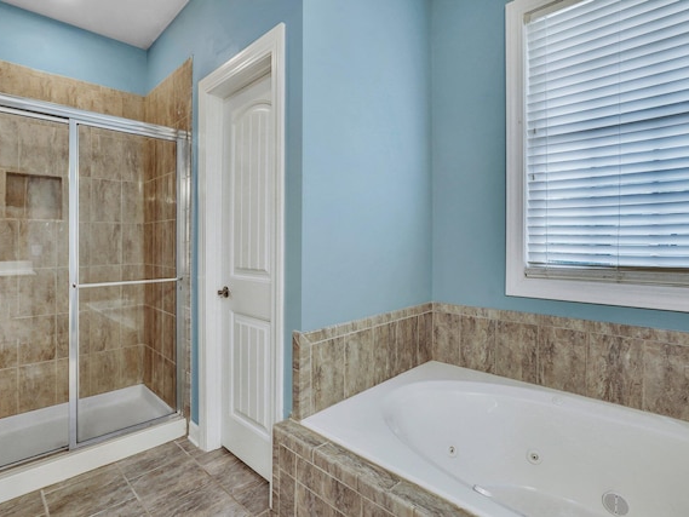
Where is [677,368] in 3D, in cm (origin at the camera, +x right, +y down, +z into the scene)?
(132, 44, 150)

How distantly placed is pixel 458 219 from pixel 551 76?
0.81m

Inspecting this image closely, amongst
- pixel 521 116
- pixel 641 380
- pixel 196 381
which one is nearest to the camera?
pixel 641 380

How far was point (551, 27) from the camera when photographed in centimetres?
179

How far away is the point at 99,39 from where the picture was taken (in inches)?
110

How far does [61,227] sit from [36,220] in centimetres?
19

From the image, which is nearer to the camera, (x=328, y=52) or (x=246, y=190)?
(x=328, y=52)

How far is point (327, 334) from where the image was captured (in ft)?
5.31

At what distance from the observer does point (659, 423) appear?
1.47 m

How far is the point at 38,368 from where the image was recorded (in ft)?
7.81

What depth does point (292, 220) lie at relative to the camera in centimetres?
156

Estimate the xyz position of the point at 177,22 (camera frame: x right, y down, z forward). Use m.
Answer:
(-1.17, -1.65, 2.52)

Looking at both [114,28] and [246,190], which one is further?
[114,28]

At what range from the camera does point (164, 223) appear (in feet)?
8.15

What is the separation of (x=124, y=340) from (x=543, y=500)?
2.66 meters

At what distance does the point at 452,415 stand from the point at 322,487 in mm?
753

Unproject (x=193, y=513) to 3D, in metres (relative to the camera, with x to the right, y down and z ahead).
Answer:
(-0.69, 1.16, 1.63)

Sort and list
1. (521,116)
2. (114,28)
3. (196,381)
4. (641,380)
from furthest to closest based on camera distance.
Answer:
1. (114,28)
2. (196,381)
3. (521,116)
4. (641,380)

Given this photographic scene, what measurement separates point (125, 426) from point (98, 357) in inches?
20.4

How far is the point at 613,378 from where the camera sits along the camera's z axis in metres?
1.64

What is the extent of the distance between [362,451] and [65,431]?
1.87m

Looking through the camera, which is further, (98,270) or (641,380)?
(98,270)

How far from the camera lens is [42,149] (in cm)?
220
